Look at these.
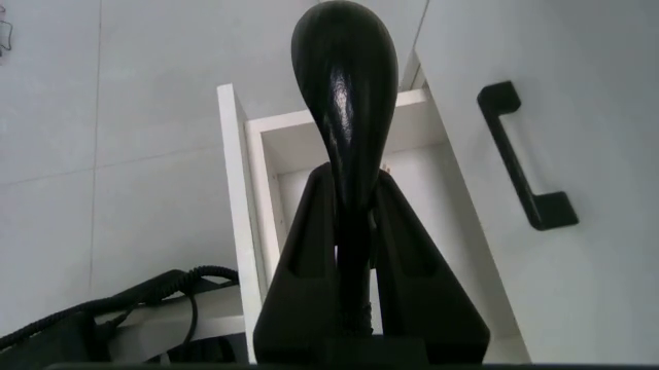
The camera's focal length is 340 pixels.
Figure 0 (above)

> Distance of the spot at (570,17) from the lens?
I'd say 0.17 m.
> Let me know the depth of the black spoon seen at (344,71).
0.11 m.
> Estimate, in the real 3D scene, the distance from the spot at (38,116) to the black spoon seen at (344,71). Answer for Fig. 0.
My estimate is 1.33 m.
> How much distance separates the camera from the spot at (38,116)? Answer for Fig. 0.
It's 1.06 m away.
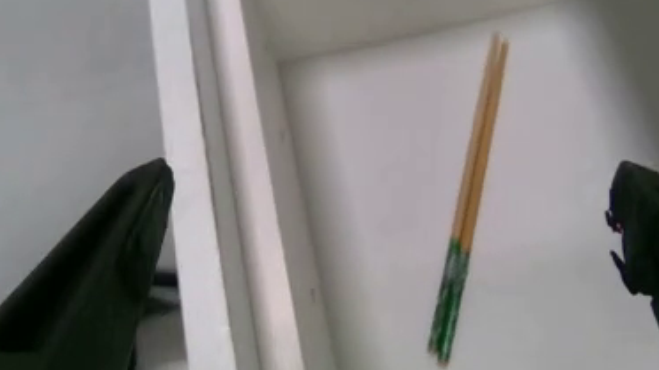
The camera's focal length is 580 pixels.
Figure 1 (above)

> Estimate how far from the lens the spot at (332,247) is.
Estimated at 0.40 m.
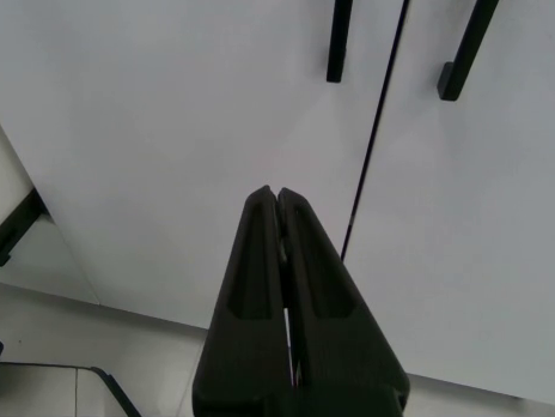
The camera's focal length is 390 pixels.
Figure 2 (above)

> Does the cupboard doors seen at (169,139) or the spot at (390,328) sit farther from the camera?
The spot at (390,328) sits farther back.
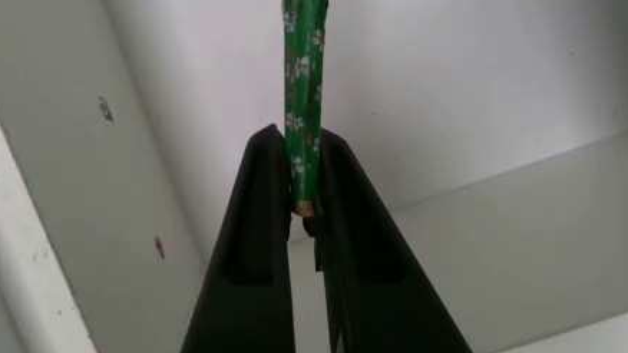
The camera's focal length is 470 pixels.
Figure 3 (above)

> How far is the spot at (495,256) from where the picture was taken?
That's 0.19 m.
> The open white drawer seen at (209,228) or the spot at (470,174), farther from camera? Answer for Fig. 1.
The spot at (470,174) is more distant.
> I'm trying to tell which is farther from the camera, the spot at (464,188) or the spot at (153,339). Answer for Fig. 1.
The spot at (153,339) is further away.
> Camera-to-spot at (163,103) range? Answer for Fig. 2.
Around 0.34 m.
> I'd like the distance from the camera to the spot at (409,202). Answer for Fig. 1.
Looks like 0.40 m.
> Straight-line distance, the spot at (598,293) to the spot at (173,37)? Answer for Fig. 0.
Somewhere around 1.26 m.
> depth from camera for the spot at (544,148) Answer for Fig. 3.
0.26 m or so.
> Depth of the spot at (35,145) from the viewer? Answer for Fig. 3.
About 0.12 m from the camera.
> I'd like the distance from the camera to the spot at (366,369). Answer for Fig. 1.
It's 0.37 m away.
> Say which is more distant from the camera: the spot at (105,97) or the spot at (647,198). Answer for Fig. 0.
The spot at (105,97), I'd say.
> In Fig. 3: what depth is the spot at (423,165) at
0.26 m or so.
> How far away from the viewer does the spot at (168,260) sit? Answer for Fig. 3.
That's 0.21 m.
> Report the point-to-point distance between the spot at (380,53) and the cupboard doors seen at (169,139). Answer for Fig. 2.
Roughly 0.20 m.
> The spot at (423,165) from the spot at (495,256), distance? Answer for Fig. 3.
It comes to 0.08 m.
